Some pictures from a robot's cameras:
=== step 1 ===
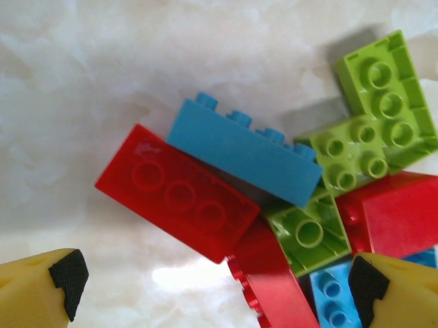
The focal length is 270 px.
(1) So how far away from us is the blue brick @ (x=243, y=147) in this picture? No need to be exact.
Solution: 4in
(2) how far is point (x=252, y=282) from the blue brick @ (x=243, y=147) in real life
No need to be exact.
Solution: 2in
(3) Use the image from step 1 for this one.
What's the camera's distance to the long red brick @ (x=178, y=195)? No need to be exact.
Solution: 5in
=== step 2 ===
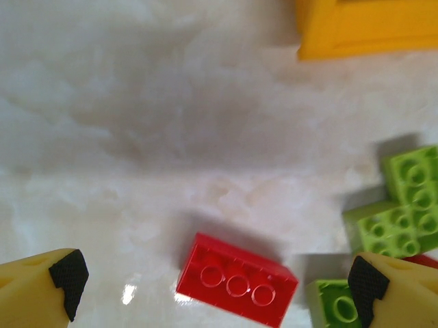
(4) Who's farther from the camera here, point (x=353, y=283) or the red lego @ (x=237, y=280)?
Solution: the red lego @ (x=237, y=280)
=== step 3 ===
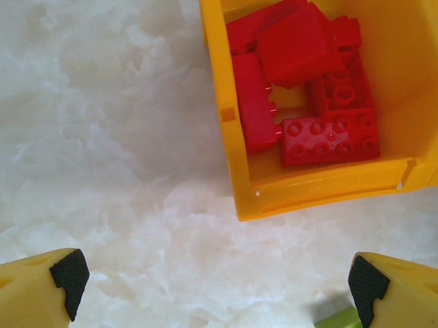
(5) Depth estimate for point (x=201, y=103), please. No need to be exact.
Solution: 8in
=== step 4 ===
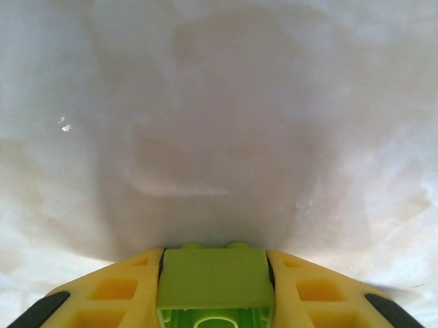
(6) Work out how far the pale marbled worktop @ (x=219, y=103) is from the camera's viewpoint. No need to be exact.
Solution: 3in
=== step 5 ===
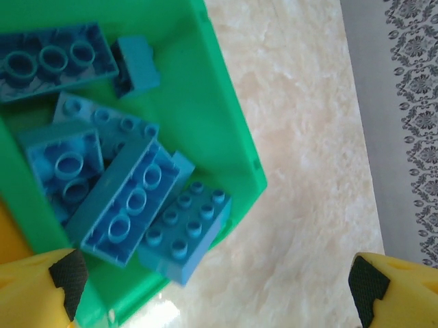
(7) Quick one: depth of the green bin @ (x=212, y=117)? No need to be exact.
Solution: 7in
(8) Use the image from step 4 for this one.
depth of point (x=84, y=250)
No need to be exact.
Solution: 4in
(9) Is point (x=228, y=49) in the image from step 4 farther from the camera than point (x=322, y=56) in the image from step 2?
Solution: no
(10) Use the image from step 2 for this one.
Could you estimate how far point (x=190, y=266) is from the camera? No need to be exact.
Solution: 6in
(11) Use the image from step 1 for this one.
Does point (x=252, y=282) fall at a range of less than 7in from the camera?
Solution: yes
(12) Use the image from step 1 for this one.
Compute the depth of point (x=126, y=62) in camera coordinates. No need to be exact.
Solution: 5in
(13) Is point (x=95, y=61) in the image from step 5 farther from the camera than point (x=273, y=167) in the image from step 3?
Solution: no
